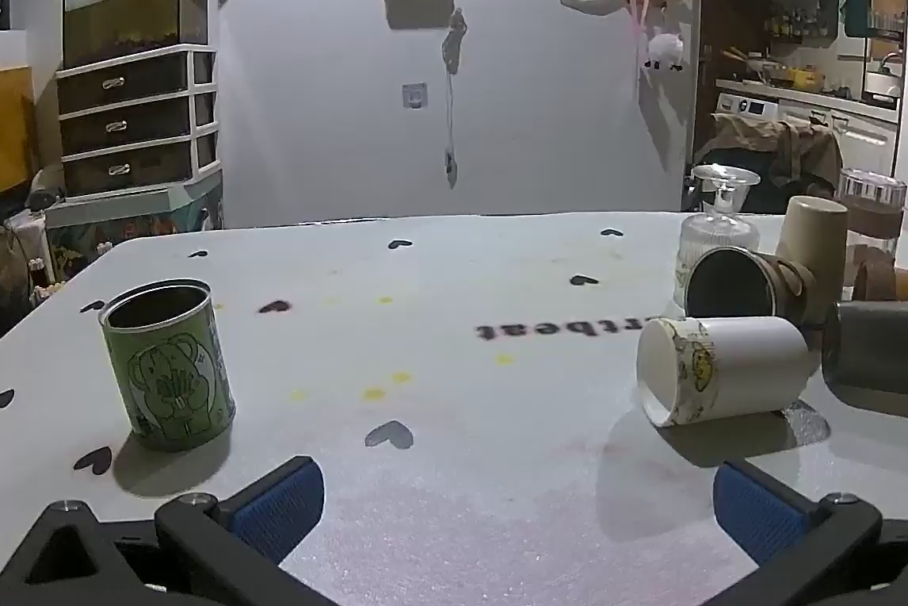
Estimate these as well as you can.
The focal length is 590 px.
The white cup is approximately 5.8 cm in width.
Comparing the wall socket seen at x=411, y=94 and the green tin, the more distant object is the wall socket.
